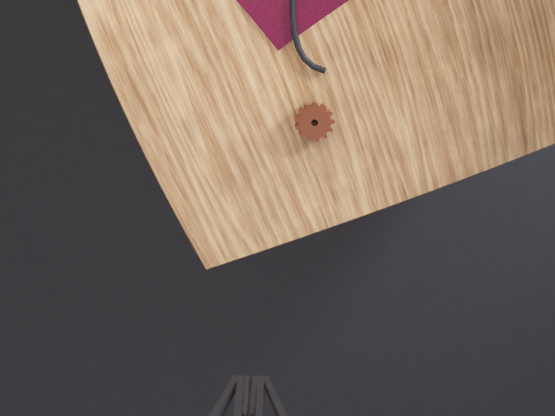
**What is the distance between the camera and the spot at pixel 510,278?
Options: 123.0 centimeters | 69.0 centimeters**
123.0 centimeters

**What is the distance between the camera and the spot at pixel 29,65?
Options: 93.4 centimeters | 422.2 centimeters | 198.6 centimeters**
93.4 centimeters

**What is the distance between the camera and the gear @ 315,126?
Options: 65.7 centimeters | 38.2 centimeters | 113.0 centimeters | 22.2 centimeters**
38.2 centimeters

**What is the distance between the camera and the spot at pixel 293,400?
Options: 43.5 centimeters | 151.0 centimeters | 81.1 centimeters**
151.0 centimeters

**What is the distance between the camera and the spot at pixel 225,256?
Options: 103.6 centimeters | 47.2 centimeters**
47.2 centimeters

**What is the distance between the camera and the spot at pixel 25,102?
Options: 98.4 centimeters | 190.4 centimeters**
98.4 centimeters

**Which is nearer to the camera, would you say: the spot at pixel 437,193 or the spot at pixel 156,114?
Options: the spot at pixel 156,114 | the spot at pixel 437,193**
the spot at pixel 156,114

